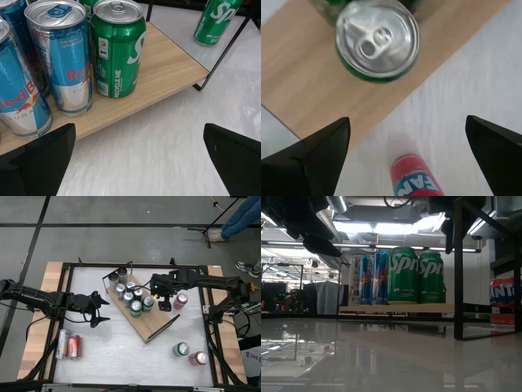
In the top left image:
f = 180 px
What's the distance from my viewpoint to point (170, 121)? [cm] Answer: 30.6 centimeters
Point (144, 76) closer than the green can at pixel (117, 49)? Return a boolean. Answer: false
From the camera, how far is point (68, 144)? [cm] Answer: 9.4 centimeters
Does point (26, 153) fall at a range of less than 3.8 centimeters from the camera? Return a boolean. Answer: false
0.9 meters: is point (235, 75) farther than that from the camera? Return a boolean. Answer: false
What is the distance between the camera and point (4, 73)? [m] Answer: 0.134 meters
